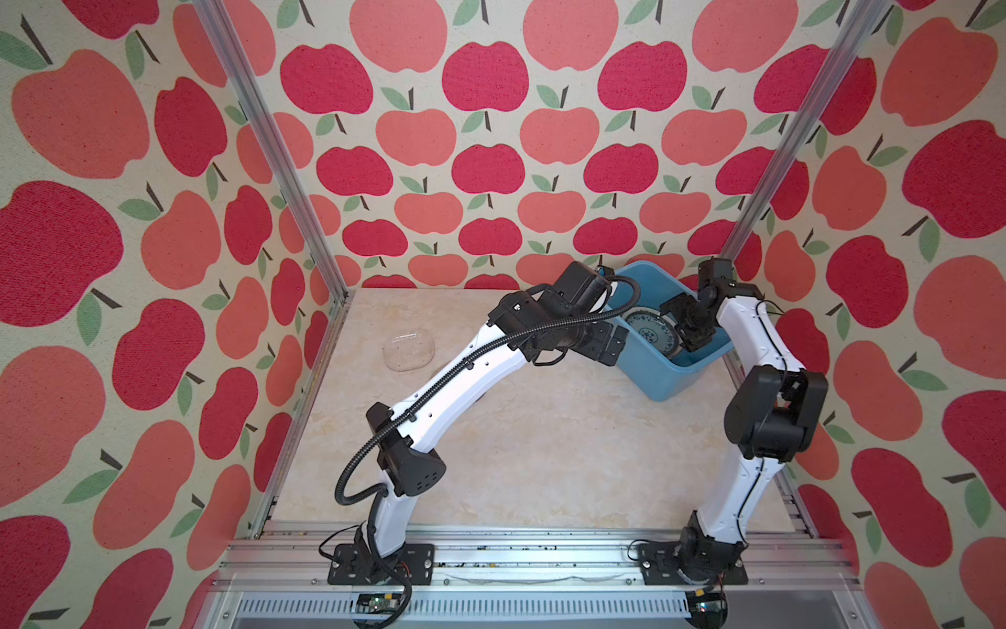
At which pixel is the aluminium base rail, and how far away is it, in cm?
(591, 574), 74.6 cm
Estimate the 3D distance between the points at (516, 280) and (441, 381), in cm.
80.6
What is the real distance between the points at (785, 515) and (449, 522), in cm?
71.6
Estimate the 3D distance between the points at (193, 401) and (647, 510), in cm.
91.0
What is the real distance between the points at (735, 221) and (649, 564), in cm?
89.7
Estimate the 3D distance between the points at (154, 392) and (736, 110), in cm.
125.3
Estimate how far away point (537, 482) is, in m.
0.860
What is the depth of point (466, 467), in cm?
88.8
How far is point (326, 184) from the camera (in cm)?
99.4
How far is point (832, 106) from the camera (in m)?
0.808
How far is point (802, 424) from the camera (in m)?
0.527
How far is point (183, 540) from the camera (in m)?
0.667
